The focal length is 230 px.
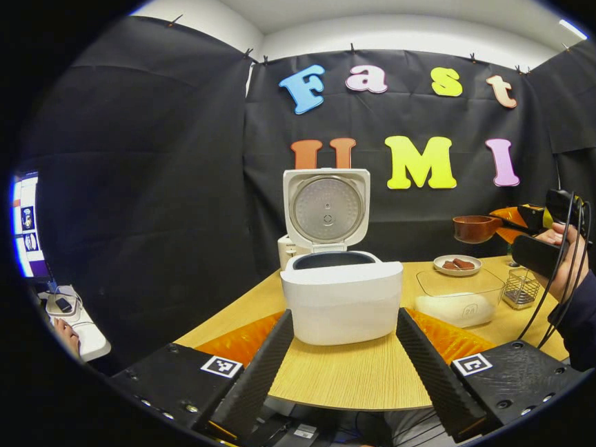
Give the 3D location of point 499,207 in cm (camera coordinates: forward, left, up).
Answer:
(76.1, -99.9, 8.5)

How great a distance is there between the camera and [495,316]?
0.32m

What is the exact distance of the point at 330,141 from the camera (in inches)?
40.55

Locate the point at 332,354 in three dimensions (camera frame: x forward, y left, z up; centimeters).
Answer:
(34.6, -4.7, -28.2)

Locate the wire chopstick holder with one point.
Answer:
(521,287)

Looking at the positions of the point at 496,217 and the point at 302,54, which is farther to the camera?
the point at 302,54

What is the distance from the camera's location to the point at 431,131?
0.86 meters

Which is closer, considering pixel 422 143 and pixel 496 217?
pixel 496 217

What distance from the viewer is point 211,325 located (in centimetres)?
46.6

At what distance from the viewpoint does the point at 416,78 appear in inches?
32.40

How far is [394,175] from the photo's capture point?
953mm

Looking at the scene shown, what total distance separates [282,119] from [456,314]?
3.927 feet

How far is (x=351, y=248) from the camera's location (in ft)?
3.35

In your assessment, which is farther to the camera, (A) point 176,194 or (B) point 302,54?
(B) point 302,54

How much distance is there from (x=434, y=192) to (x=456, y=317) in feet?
2.50

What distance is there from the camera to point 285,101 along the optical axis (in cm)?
105.0

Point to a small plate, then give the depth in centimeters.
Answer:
(457, 264), 69.9 centimeters

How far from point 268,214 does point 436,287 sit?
86.5 centimetres

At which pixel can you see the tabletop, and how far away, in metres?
(352, 379), 0.264 metres

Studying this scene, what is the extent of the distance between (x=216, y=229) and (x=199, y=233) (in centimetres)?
9.7

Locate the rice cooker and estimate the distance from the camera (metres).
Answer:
(341, 296), 0.333 metres
